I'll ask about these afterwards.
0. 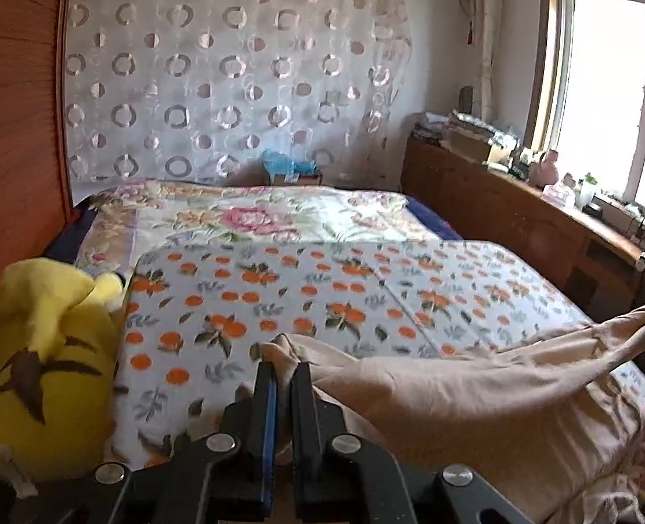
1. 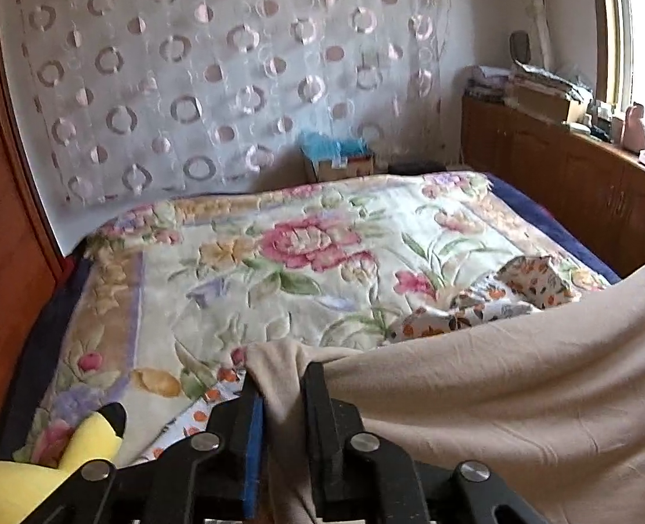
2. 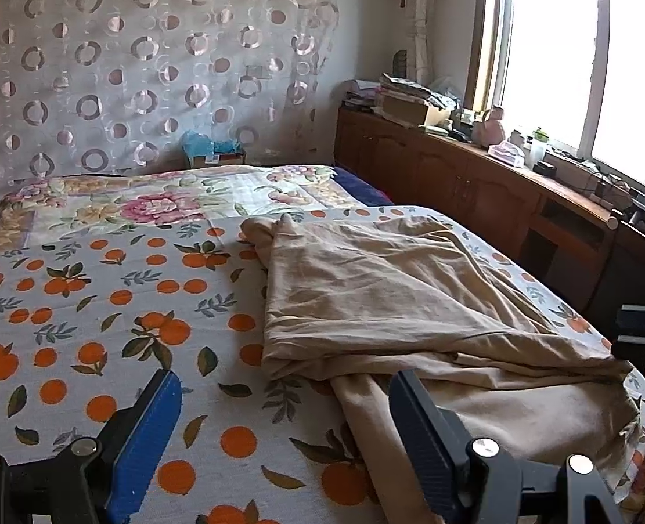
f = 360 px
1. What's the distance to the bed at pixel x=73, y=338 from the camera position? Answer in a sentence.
The bed at pixel x=73, y=338 is at a depth of 21.3 centimetres.
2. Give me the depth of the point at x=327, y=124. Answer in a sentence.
The z-distance from the camera to the point at x=327, y=124 is 224.9 centimetres.
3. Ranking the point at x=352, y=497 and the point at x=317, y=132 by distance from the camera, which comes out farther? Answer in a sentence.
Of the pair the point at x=352, y=497 and the point at x=317, y=132, the one farther out is the point at x=317, y=132.
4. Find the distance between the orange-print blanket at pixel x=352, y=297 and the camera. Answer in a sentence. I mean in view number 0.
Looking through the camera, the orange-print blanket at pixel x=352, y=297 is about 42.5 centimetres away.
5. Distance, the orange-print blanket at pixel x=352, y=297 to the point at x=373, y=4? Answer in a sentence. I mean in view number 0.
A straight line from the orange-print blanket at pixel x=352, y=297 to the point at x=373, y=4 would be 222.0 centimetres long.
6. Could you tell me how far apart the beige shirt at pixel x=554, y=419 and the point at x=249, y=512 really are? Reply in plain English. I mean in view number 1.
Straight-line distance, the beige shirt at pixel x=554, y=419 to the point at x=249, y=512: 17.3 centimetres.
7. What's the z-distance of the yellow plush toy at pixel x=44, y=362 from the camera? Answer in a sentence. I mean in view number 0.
The yellow plush toy at pixel x=44, y=362 appears at a camera distance of 32.6 centimetres.
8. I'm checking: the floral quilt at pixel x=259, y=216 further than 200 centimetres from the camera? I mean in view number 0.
No
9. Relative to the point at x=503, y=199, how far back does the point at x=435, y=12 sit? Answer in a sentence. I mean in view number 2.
The point at x=435, y=12 is farther from the camera than the point at x=503, y=199 by 39.0 centimetres.
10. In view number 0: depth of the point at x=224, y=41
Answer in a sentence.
The point at x=224, y=41 is at a depth of 171.3 centimetres.
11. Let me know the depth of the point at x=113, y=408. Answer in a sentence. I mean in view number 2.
Along the camera's viewing axis, the point at x=113, y=408 is 17.6 centimetres out.
